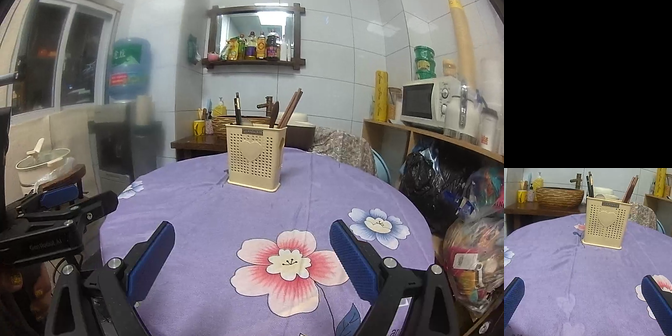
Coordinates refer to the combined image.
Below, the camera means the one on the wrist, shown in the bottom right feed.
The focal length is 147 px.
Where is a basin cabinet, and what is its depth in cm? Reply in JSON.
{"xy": [544, 209], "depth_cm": 96.4}
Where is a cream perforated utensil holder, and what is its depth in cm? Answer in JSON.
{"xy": [607, 222], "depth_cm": 44.8}
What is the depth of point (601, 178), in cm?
135.0
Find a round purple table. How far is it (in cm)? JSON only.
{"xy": [594, 290], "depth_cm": 27.5}
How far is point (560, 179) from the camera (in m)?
1.31
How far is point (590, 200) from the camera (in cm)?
43.2
